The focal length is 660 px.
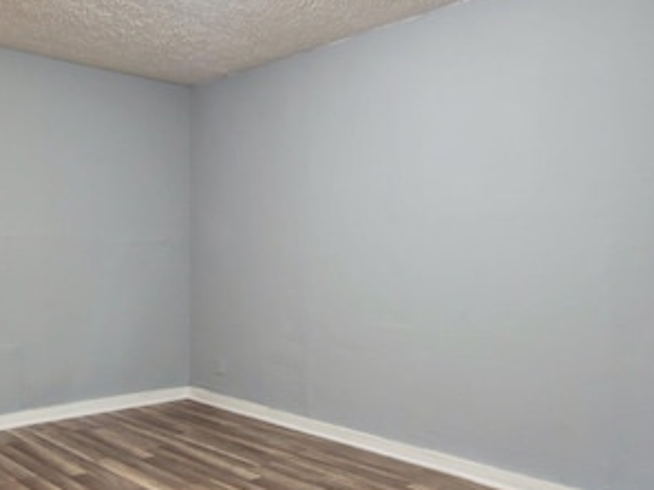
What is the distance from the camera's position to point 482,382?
337cm

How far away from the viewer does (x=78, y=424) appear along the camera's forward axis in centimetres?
403

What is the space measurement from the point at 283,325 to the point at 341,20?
6.25 feet

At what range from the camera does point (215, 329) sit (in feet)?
15.6

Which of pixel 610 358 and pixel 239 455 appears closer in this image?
pixel 610 358

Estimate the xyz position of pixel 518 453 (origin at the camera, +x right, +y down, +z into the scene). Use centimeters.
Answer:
(87, 98, 326)

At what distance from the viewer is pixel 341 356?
3969 mm

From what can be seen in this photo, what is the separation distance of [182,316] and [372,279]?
1.77 m

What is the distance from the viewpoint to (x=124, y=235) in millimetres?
4554

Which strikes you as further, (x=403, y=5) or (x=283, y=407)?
(x=283, y=407)

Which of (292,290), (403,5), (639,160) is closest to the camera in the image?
(639,160)

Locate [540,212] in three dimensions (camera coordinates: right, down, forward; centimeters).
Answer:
(95, -15, 320)

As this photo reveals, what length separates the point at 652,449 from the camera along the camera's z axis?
9.48ft

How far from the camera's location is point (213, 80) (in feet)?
15.7

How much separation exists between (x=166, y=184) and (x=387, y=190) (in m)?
1.88

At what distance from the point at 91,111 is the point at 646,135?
10.8 ft

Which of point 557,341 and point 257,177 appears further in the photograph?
point 257,177

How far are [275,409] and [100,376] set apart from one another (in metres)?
1.24

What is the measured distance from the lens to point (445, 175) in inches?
139

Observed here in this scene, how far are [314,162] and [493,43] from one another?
126 cm

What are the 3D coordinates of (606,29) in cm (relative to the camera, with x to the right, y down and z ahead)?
(116, -92, 302)

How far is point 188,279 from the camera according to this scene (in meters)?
4.94

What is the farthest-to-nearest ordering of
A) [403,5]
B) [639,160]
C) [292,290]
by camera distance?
1. [292,290]
2. [403,5]
3. [639,160]
